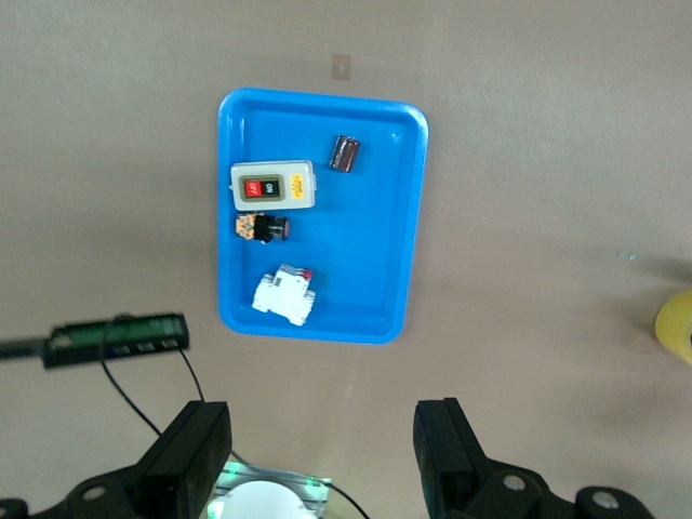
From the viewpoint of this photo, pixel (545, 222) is 58.1 cm away.
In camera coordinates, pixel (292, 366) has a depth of 65.3 cm.
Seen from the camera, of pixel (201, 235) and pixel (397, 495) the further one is pixel (397, 495).
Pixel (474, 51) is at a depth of 51.8 cm.
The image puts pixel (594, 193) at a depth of 56.8 cm.
